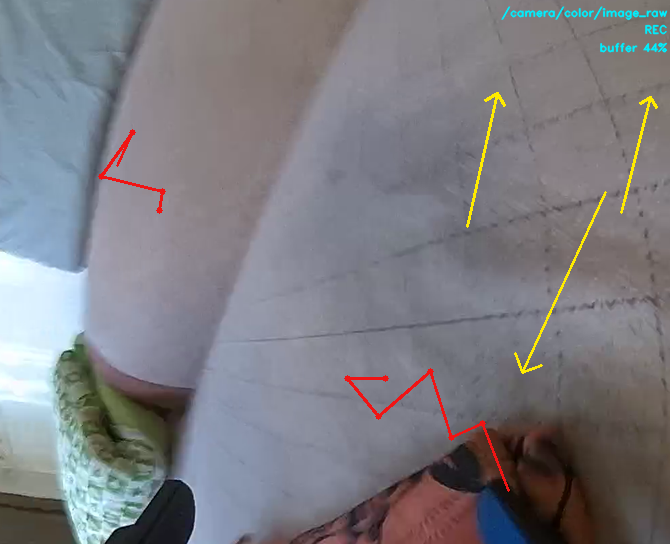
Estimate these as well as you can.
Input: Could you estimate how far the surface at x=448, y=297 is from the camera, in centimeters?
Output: 17.5 cm
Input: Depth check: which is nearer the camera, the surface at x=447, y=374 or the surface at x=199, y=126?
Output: The surface at x=447, y=374
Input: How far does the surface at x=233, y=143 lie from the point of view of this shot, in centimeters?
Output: 45.5 cm
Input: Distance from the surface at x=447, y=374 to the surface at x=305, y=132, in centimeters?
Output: 33.1 cm
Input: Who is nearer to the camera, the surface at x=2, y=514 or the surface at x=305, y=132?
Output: The surface at x=305, y=132
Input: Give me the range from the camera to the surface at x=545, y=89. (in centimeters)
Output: 14.9 cm
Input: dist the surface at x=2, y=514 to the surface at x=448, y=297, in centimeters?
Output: 139.3 cm
